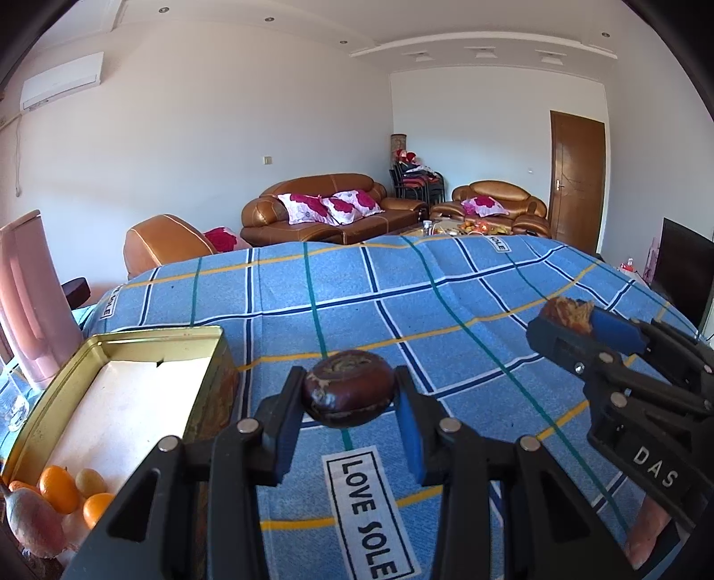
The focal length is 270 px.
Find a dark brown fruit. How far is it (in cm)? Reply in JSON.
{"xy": [348, 389], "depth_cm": 9.5}
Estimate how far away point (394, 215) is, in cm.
289.1
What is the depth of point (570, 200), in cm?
273.8
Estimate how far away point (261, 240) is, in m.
2.207
